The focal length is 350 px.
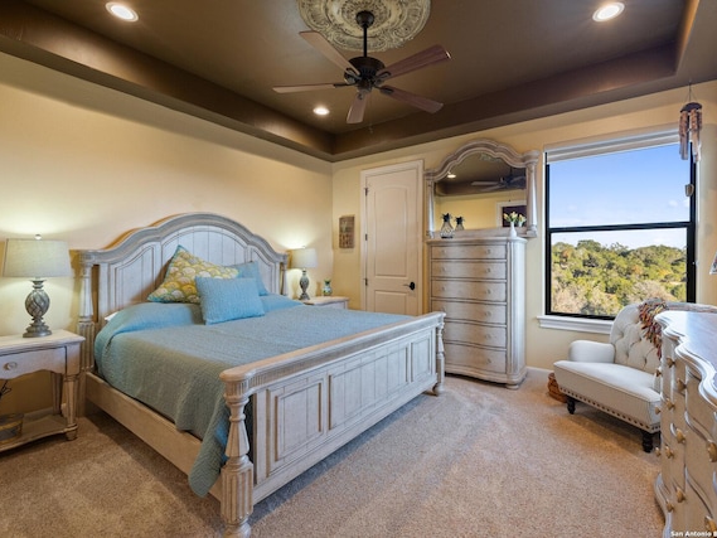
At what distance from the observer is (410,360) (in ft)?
9.03

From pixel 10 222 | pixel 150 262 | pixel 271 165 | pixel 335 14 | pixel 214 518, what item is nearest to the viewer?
pixel 214 518

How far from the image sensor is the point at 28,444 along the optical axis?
7.90 ft

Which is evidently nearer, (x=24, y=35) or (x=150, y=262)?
(x=24, y=35)

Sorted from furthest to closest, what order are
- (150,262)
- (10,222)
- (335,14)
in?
(150,262) > (10,222) > (335,14)

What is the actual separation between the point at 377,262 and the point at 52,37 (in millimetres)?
3531

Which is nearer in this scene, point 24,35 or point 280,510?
point 280,510

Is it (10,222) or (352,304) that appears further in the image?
(352,304)

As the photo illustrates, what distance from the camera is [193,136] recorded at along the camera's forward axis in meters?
3.62

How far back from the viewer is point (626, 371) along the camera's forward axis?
2481 mm

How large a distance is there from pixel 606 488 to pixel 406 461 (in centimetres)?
108

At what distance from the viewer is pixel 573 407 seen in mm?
2653

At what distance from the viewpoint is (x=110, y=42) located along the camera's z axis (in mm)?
2817

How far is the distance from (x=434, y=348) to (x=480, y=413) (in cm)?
63

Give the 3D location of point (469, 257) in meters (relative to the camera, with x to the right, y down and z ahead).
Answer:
(1.11, -0.11, 3.44)

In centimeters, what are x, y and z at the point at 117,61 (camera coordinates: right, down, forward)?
(-188, -163, 286)

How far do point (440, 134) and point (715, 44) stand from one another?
2266 mm

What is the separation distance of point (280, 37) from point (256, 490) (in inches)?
118

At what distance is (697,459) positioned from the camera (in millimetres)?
1006

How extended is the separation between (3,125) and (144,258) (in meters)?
1.26

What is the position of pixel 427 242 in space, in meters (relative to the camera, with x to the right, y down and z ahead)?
(0.77, -0.29, 3.79)

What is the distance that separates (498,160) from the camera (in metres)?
3.67

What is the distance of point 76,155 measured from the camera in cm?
291
